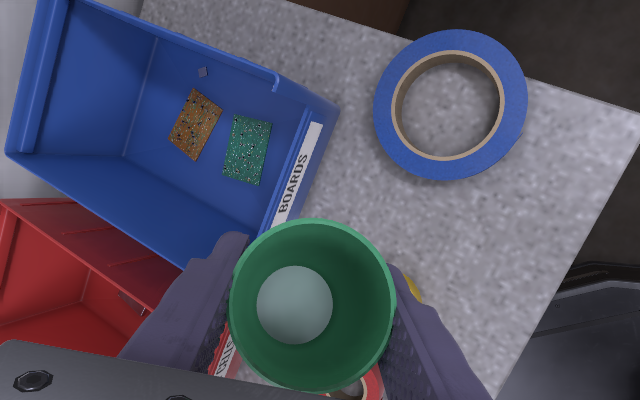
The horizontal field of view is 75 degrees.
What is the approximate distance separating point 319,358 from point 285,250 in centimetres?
4.7

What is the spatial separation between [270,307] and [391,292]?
9.2 cm

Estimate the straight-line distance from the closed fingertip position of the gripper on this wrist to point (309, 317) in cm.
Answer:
4.5

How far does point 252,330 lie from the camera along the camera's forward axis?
171 millimetres

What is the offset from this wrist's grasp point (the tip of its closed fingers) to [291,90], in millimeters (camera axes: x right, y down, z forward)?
(-13, -104, 91)

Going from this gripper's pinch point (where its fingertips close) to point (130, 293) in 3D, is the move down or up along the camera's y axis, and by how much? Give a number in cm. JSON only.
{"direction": "down", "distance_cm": 3.8}

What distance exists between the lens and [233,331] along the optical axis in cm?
13.2

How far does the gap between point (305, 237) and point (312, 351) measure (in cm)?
5.9

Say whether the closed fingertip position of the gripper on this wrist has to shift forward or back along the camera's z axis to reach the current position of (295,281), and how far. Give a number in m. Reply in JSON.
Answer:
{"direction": "forward", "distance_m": 0.038}

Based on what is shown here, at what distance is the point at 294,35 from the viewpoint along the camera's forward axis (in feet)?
1.265

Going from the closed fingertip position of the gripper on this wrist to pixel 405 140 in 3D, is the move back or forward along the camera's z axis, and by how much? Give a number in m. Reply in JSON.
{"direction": "forward", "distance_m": 0.144}

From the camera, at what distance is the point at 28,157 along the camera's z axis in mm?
371

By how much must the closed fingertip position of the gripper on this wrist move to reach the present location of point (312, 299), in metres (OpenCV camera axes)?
(0.001, 0.020, 0.037)

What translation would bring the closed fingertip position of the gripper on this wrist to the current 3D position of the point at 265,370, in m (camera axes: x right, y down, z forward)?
(-0.012, 0.023, -0.049)

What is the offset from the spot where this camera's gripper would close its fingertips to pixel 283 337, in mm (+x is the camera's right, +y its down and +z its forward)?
(-13, 38, 30)

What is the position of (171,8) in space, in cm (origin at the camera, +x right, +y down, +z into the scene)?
(-15.6, -20.2, 43.8)

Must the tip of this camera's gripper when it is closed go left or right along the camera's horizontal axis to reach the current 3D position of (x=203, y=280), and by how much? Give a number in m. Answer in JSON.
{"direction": "left", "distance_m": 0.030}

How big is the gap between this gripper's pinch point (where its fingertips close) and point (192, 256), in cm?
15.7

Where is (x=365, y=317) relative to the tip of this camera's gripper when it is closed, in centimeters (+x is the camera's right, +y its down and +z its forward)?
(2.3, 1.4, -1.8)

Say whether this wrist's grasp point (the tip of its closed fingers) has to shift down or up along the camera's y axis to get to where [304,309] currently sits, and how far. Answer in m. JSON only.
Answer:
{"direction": "down", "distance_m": 0.025}
